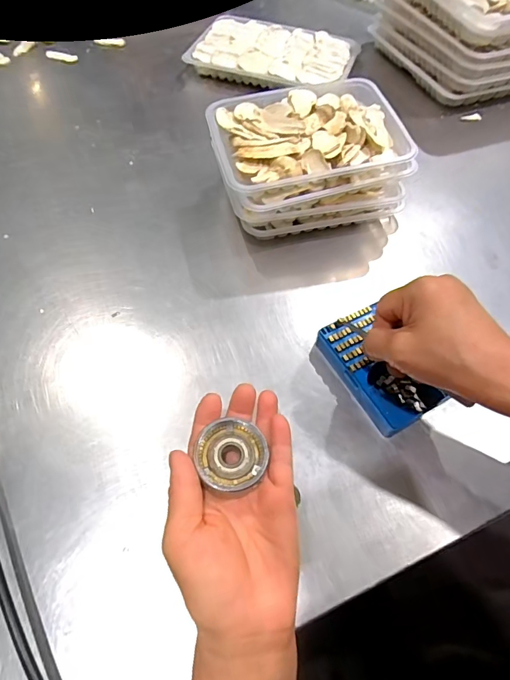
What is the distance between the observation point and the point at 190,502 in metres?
0.249

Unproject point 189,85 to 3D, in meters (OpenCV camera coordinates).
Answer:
(-0.095, -0.371, 0.605)

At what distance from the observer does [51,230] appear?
0.437 meters

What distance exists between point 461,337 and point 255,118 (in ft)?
1.015

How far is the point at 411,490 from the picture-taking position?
31.1 centimetres

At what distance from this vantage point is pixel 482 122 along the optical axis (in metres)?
0.572

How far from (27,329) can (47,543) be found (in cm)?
18.7

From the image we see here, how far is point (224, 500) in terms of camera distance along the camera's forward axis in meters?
0.270

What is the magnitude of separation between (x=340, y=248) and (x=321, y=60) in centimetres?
32.7

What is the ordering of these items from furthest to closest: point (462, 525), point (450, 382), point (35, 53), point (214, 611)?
point (35, 53), point (462, 525), point (450, 382), point (214, 611)

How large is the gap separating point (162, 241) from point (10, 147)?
0.251 meters

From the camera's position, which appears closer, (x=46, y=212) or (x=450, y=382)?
(x=450, y=382)

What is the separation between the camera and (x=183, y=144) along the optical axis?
0.529 meters

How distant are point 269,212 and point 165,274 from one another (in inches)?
4.73

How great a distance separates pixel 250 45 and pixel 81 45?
0.888 feet

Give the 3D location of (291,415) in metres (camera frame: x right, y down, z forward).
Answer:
(0.030, 0.062, 0.343)

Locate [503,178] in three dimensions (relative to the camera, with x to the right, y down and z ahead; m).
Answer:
(0.300, -0.194, 0.502)

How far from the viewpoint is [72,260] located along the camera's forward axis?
0.419 m

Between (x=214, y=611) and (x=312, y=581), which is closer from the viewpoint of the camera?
(x=214, y=611)

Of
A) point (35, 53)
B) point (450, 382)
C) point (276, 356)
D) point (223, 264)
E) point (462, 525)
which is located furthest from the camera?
point (35, 53)

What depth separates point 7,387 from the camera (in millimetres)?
347

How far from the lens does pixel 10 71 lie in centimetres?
60.2

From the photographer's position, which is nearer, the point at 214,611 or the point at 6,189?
the point at 214,611
